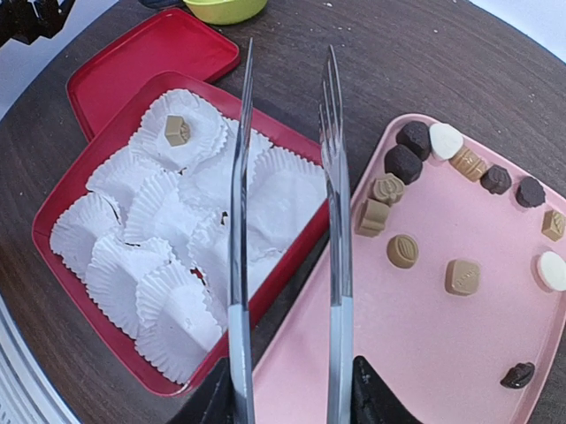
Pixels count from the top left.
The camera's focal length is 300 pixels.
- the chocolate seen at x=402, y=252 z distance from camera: 19.9 cm.
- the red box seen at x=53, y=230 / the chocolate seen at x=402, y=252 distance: 28.2 cm.
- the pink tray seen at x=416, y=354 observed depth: 18.6 cm.
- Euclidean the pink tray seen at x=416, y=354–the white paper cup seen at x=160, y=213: 22.2 cm.
